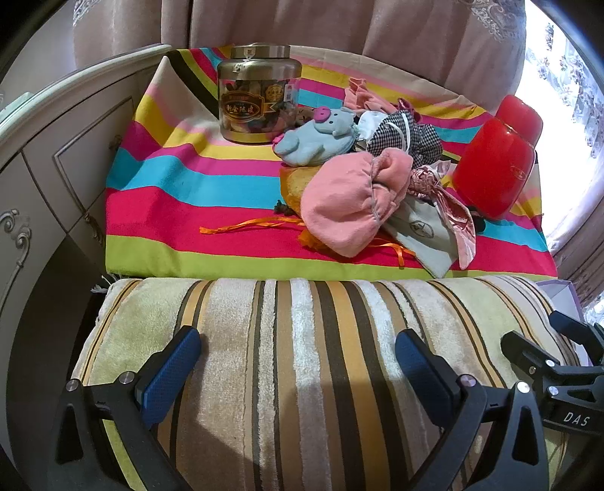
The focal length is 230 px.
At what distance from the camera does pixel (284, 90) appear?
(A) 15.5 cm
(B) 27.9 cm
(C) 8.6 cm
(B) 27.9 cm
Report the depth value at pixel (427, 132).
(A) 15.6 cm
(B) 25.4 cm
(B) 25.4 cm
Which is the more distant of pixel (299, 136) and pixel (352, 299)?
(A) pixel (299, 136)
(B) pixel (352, 299)
(A) pixel (299, 136)
Please estimate how far pixel (299, 136) lies from pixel (262, 446).
(A) 21.0 cm
(B) 13.6 cm
(C) 32.4 cm
(C) 32.4 cm
